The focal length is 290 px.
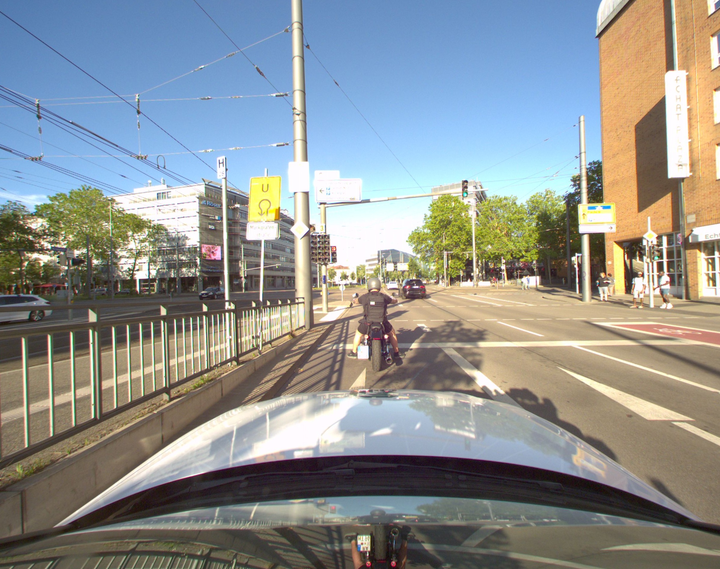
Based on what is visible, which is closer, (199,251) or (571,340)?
(571,340)

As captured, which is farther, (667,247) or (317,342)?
(667,247)

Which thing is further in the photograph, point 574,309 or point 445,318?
point 574,309

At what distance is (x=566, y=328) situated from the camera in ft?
28.6

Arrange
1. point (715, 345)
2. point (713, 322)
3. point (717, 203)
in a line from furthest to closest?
point (717, 203)
point (713, 322)
point (715, 345)

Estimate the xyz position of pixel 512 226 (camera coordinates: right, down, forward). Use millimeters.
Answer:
(31414, -11816, 57988)

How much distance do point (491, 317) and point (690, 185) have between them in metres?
14.8

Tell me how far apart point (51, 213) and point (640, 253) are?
7495cm

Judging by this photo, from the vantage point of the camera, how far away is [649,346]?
20.2 ft

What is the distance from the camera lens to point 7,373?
13.9ft

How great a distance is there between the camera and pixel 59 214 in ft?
162

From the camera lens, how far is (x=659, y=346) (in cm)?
616

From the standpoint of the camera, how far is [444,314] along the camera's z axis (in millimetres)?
12705

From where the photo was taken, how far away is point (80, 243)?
49.5 m

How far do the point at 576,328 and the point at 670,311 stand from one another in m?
7.74

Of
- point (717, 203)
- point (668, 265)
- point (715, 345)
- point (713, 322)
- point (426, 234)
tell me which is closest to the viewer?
point (715, 345)

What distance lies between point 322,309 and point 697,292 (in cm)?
2025

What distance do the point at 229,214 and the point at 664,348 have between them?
900 centimetres

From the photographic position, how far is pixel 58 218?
165ft

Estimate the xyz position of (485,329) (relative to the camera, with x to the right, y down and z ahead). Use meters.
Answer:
(3.91, 1.37, 8.82)

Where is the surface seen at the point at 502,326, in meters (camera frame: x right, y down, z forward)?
(4.62, 1.35, 9.19)

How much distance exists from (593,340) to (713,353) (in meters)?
1.92

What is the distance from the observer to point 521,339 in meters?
7.21
